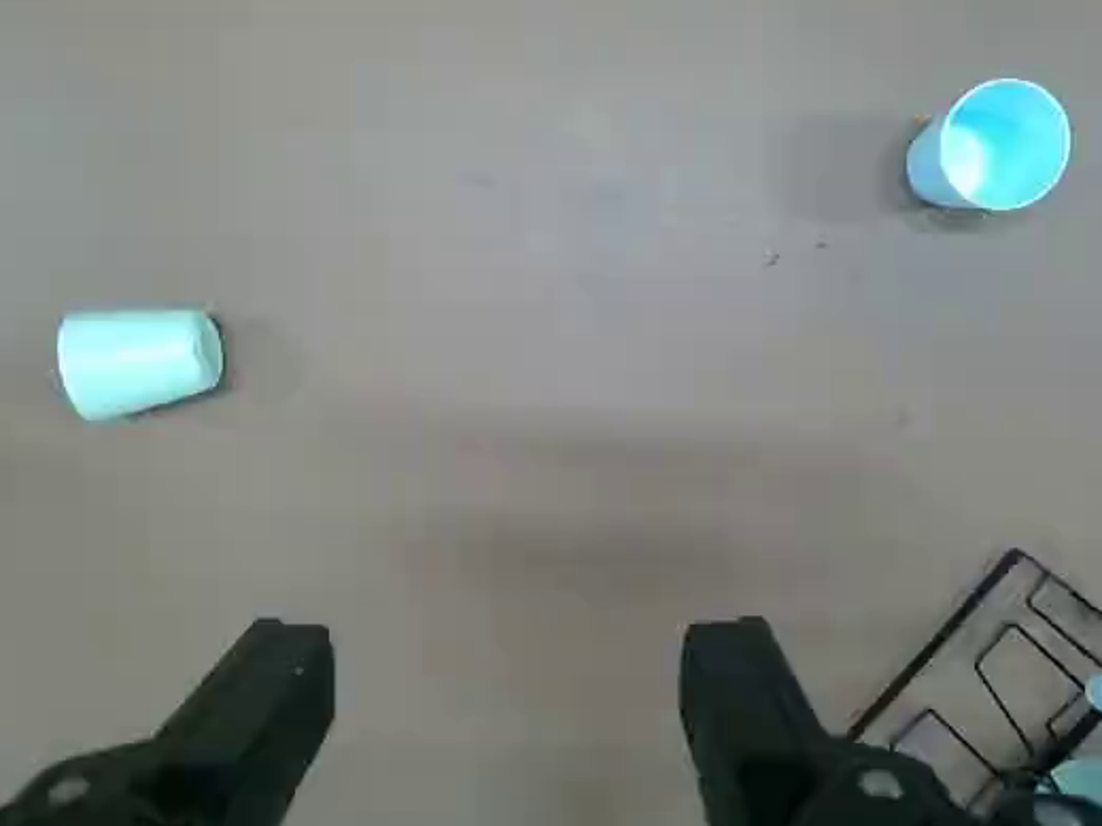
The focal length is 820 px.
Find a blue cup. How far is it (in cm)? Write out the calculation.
Position in the image: (994, 156)
Endpoints: (989, 81), (989, 209)
Size in pixels = 209 - 81 = 128 px
True size: about 8.2 cm
Depth = focal length * true size / size in pixels = 820 * 8.2 / 128 = 52.5 cm
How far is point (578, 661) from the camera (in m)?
0.613
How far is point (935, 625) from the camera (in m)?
0.604
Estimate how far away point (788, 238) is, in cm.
57.6
